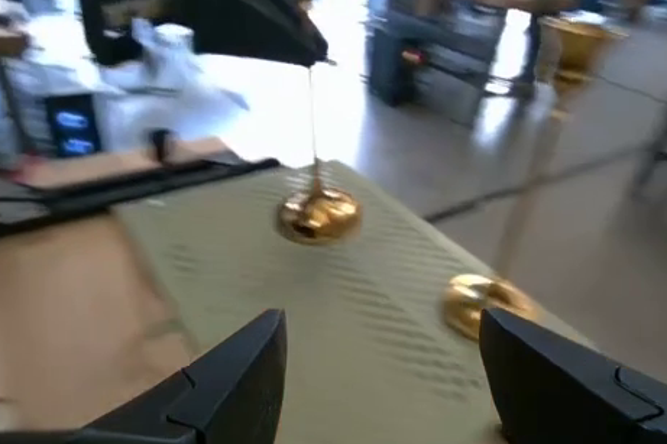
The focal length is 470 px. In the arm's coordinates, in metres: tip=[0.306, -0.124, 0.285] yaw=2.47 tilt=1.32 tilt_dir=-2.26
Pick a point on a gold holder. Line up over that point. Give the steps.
Gold holder: at (475, 292)
Spot straight below the gripper: below the image
Gap right in the image ≈ 0.087 m
Gap up in the image ≈ 0.183 m
Image right, in the arm's axes = (cos(yaw), sin(yaw)) = (cos(2.47), sin(2.47)) = (-0.783, 0.622)
Image up, in the arm's axes = (-sin(yaw), cos(yaw)) = (-0.622, -0.783)
Move = gap right · image right + gap up · image up = 0.087 · (-0.783, 0.622) + 0.183 · (-0.622, -0.783) = (-0.182, -0.089) m
Goal = tip + move = (0.306, -0.124) + (-0.182, -0.089) = (0.124, -0.213) m
Length of the move = √((-0.182)² + (-0.089)²) = 0.203 m
Lined up before moving (within 0.02 m)? 0.203 ≥ 0.02, so no
